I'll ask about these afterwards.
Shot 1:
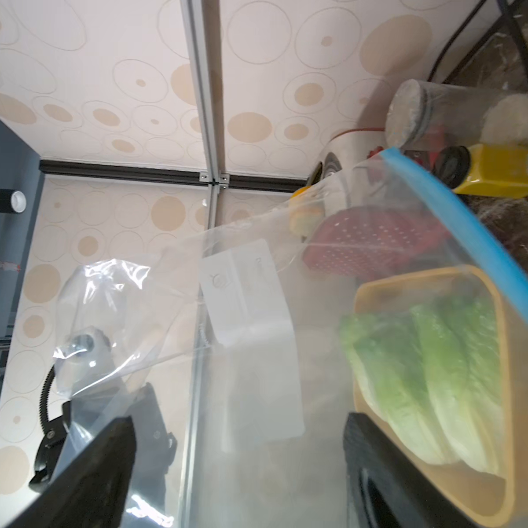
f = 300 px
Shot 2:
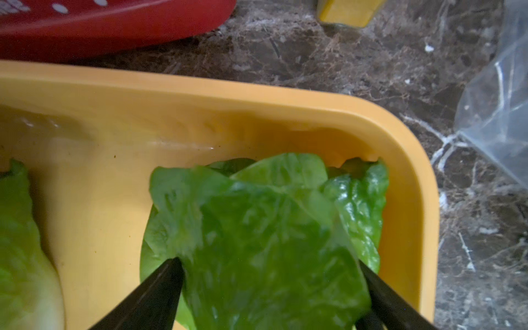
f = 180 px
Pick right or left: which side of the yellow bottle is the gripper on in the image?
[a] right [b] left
[b] left
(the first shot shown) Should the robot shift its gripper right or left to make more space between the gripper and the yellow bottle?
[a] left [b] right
[a] left
